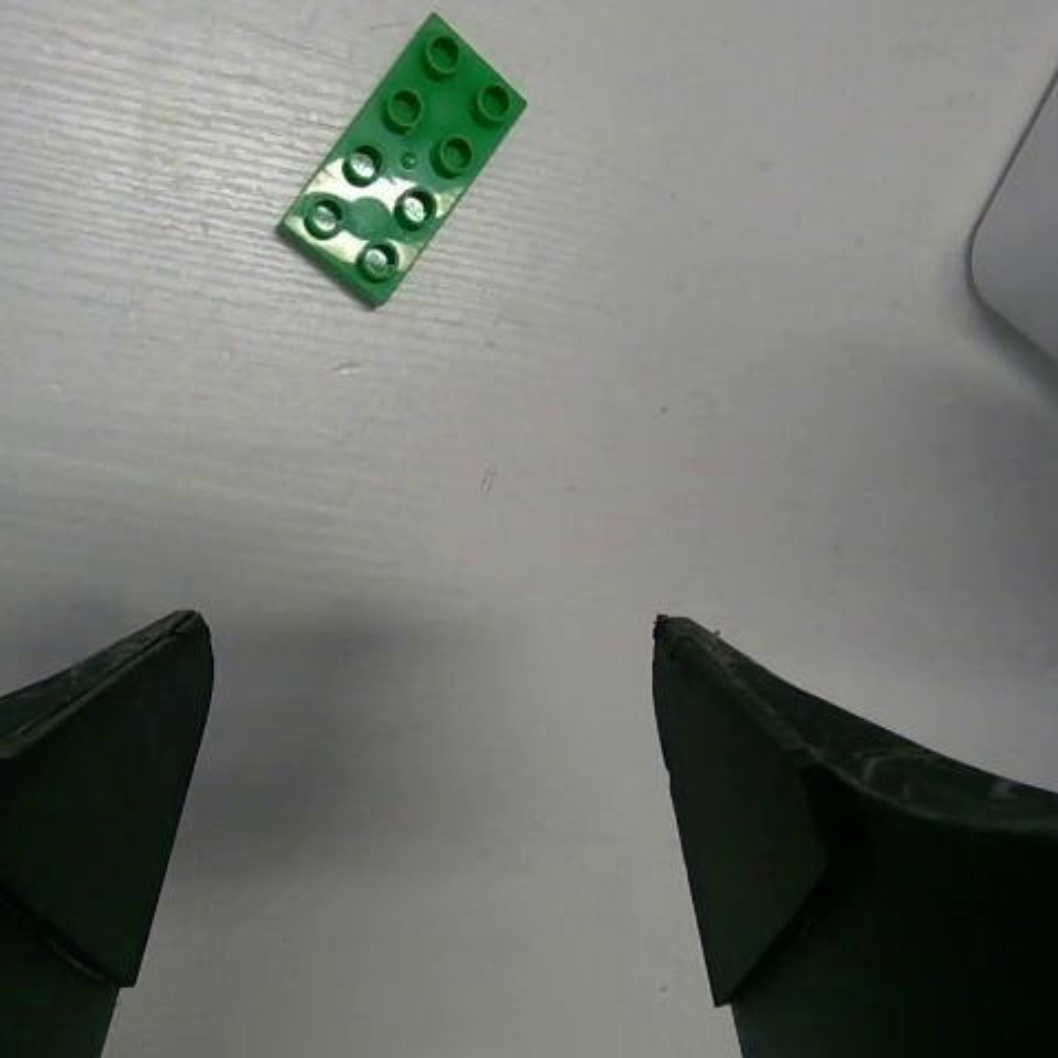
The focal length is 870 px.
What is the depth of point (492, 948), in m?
0.273
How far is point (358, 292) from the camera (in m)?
0.217
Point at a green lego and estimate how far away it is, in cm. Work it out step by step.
Location: (439, 115)
Edge pixels: (328, 268), (480, 57)
Span in pixels = sqrt((480 - 328)**2 + (268 - 57)**2) = 260 px
Real span ~ 6.4 cm
Depth = focal length * real span / span in pixels = 870 * 6.4 / 260 = 21.4 cm
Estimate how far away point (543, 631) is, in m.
0.257
